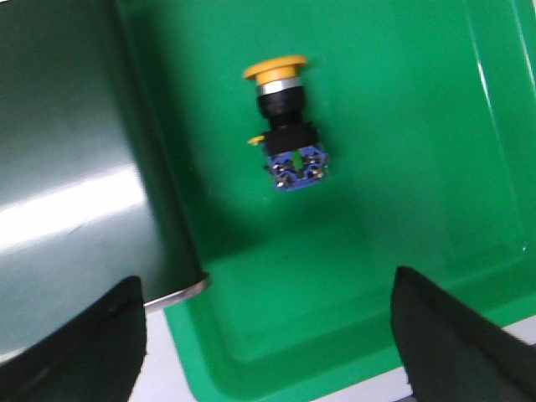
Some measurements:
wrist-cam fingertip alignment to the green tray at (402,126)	86 millimetres to the right / 16 millimetres up
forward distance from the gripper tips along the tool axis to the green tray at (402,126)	173 millimetres
